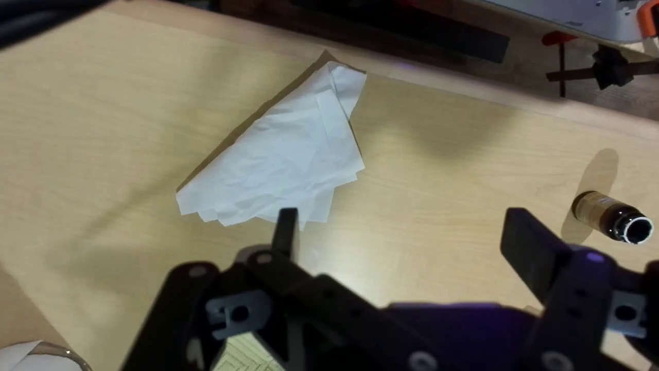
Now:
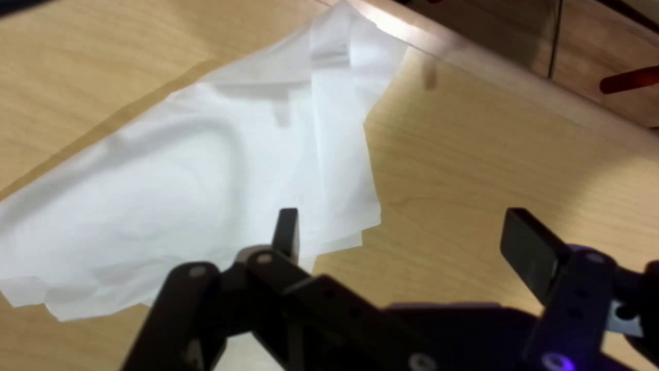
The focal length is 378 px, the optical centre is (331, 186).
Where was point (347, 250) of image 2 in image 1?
[350, 183]
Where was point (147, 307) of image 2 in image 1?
[259, 218]
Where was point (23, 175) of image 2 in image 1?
[199, 166]
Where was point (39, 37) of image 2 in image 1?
[195, 104]
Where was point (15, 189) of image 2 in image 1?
[196, 172]
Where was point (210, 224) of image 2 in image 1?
[281, 178]
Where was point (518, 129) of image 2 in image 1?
[438, 106]
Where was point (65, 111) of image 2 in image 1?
[210, 135]
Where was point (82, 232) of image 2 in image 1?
[228, 188]
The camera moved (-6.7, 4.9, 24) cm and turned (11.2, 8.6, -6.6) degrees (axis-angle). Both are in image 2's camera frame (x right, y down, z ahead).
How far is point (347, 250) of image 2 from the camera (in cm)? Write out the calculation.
Match in image 1: (350, 183)
Lens distortion: small
Without the rotation = (350, 183) rotated by (-11.2, -8.6, 6.6) degrees = (289, 257)
Parallax in x = 289 − 347 = -58 px
Pixels from centre = 289 − 331 = -42 px
Depth = (focal length × move right − pixels from centre × move ahead) ÷ parallax = (378 × (-6.7) − (-42) × 24) ÷ (-58) = (-2532.6 − (-1008)) ÷ (-58) = -1524.6 ÷ (-58) = 26.3 cm
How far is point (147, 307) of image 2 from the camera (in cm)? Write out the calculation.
Match in image 1: (259, 218)
Lens distortion: small
Without the rotation = (259, 218) rotated by (-11.2, -8.6, 6.6) degrees = (186, 285)
Parallax in x = 186 − 147 = 39 px
Pixels from centre = 186 − 331 = -145 px
Depth = (focal length × move right − pixels from centre × move ahead) ÷ parallax = (378 × (-6.7) − (-145) × 24) ÷ 39 = (-2532.6 − (-3480)) ÷ 39 = 947.4 ÷ 39 = 24.3 cm
